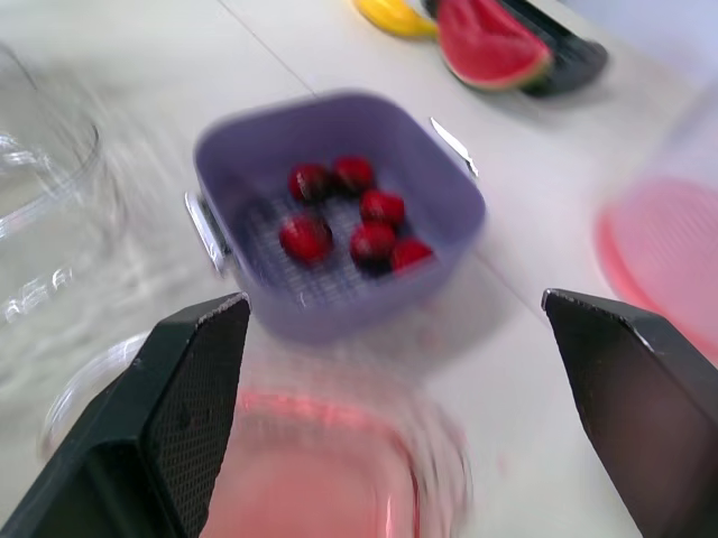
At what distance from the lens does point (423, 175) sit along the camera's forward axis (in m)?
0.304

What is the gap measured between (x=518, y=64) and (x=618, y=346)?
1.192 ft

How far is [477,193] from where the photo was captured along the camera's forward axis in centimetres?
26.8

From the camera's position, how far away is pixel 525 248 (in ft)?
1.059

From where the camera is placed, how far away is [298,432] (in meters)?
0.227

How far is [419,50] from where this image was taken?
1.492 feet

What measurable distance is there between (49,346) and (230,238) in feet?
0.382

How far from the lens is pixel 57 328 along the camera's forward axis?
24.6cm

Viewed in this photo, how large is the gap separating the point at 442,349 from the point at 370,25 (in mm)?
370

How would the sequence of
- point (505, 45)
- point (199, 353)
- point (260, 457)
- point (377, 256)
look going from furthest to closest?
1. point (505, 45)
2. point (377, 256)
3. point (260, 457)
4. point (199, 353)

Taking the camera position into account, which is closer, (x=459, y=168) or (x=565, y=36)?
(x=459, y=168)

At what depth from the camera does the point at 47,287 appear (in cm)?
25.9

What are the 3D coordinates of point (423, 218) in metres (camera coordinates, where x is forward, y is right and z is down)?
(0.315, 0.044, -0.037)

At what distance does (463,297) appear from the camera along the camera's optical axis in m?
0.291

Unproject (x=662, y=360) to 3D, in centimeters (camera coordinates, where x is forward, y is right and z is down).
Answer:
(6.4, 4.4, 1.3)

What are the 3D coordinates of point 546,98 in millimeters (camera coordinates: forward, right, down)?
(435, 184, -171)

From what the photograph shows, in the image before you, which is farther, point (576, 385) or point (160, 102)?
point (160, 102)

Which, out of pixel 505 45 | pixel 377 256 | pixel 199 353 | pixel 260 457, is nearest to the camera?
pixel 199 353

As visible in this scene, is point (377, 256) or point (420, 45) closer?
point (377, 256)

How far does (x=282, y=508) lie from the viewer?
0.672ft

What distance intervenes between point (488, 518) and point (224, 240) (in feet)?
0.677

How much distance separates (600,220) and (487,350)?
154 mm

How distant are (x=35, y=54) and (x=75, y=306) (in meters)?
0.258
